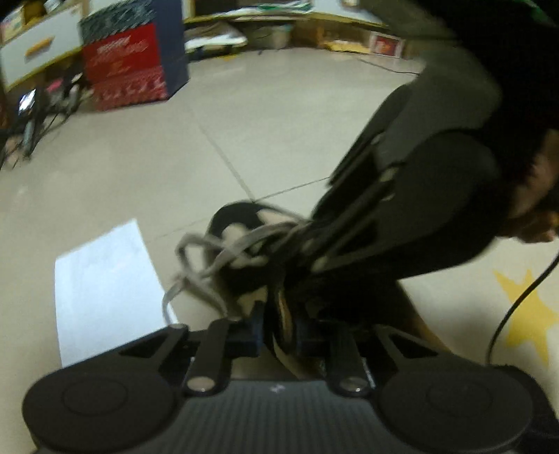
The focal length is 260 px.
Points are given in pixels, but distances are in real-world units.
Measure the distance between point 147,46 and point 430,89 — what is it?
621mm

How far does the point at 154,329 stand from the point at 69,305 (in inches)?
4.55

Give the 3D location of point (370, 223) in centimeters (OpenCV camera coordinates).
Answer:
(3.3, -0.8, 8.7)

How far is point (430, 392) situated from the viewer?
4.9 cm

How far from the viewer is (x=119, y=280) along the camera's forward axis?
0.783 ft

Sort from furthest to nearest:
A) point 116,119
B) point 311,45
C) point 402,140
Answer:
point 311,45 > point 116,119 > point 402,140

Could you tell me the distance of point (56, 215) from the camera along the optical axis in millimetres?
291

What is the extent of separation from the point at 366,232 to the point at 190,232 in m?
0.233

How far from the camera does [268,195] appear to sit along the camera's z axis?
32.5 centimetres

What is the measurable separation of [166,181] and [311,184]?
0.657ft

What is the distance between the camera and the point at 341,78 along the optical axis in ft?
2.295

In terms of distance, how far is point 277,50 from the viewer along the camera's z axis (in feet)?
3.179

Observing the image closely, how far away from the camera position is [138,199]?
0.313m

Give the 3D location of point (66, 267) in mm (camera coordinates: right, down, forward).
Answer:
(-256, 27, 241)

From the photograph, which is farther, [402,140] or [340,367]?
[402,140]

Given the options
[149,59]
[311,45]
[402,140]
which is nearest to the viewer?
[402,140]

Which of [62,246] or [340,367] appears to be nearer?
[340,367]

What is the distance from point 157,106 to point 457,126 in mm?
643

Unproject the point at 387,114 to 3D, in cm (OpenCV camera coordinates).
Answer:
(6.1, -7.3, 12.2)

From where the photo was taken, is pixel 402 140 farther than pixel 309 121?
No

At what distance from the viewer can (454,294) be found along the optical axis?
0.245 meters

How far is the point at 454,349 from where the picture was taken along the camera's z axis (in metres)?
0.206

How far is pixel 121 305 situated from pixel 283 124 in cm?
40.3
